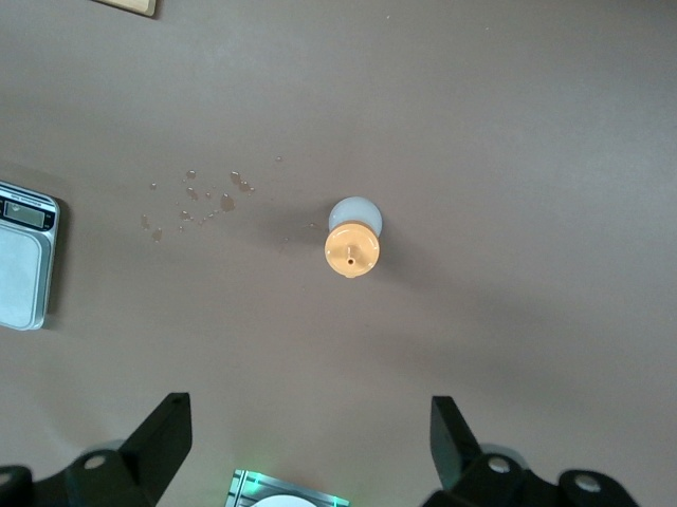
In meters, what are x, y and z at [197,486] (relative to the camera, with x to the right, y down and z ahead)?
(-0.238, 0.383, 0.671)

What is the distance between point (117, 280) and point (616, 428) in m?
0.76

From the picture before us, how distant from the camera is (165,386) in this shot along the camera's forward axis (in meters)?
0.63

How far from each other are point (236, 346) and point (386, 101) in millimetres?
401

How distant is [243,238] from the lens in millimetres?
564

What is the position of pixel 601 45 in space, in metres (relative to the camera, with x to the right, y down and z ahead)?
(0.310, -0.250, 0.483)

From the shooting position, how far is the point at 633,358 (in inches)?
22.61

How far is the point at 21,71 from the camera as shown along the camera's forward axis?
1.726 ft

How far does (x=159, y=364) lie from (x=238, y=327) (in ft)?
0.47

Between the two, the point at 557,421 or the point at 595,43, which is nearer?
the point at 595,43

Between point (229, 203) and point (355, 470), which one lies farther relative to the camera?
point (355, 470)

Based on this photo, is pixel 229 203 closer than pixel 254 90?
No

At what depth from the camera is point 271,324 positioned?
1.943 ft

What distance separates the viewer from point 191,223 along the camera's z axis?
22.13 inches

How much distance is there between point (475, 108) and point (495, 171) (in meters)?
0.08

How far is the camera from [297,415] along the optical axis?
62.7 centimetres

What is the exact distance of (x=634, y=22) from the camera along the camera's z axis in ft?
1.56

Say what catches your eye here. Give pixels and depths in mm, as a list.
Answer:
- cap [350,252]: 393 mm
